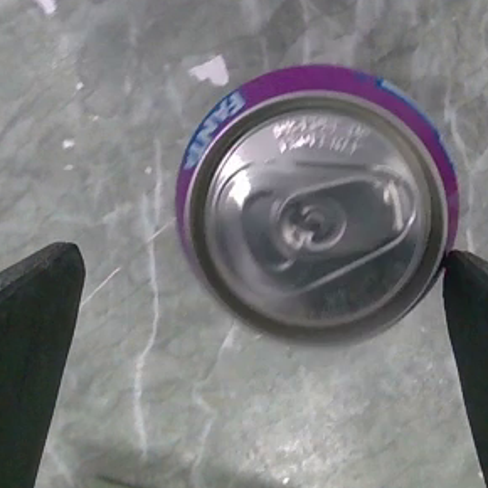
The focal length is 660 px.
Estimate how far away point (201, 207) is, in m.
0.141
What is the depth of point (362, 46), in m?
0.243
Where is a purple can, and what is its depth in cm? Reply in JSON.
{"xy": [320, 197], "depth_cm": 13.6}
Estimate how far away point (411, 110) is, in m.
0.141
